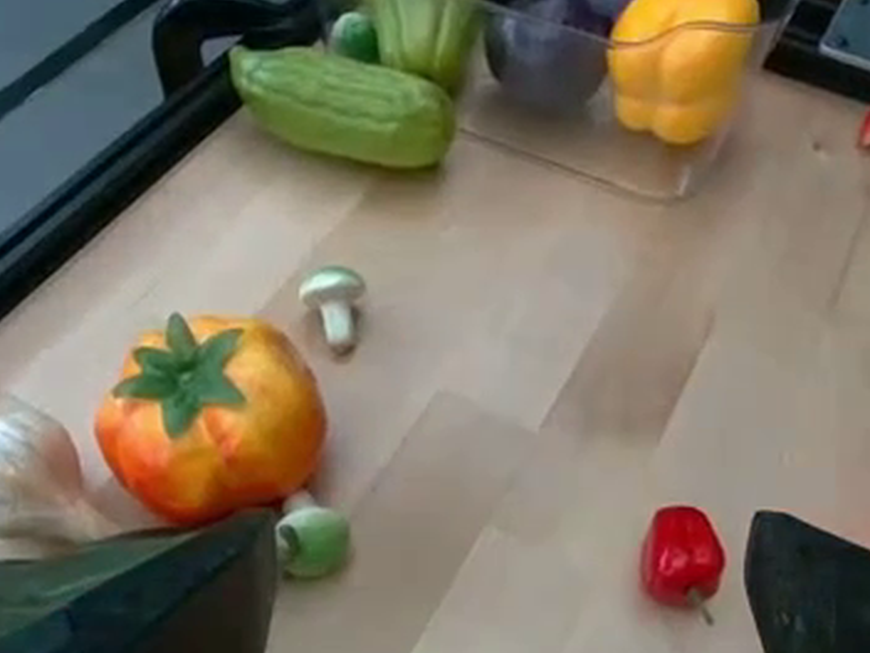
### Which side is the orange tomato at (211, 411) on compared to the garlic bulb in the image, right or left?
right

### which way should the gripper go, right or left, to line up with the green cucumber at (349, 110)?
left

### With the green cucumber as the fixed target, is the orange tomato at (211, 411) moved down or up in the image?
up

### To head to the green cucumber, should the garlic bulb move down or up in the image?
up

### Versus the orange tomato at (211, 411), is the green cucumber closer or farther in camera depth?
farther

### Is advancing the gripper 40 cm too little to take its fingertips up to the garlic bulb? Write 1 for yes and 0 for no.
0

